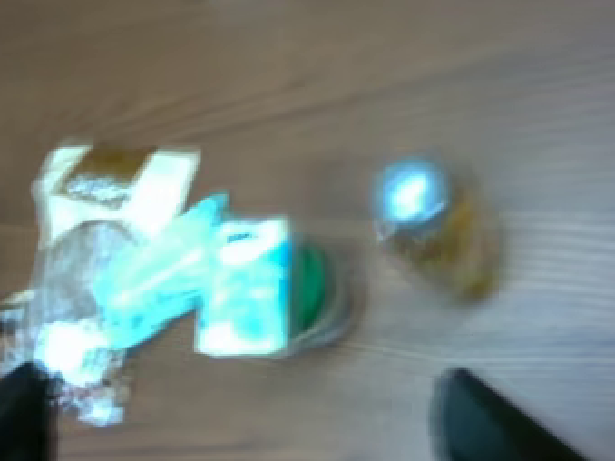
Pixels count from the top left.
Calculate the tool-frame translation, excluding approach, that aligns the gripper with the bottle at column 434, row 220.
right 7.7 centimeters, down 5.7 centimeters
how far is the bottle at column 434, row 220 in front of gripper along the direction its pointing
roughly 16.5 centimeters
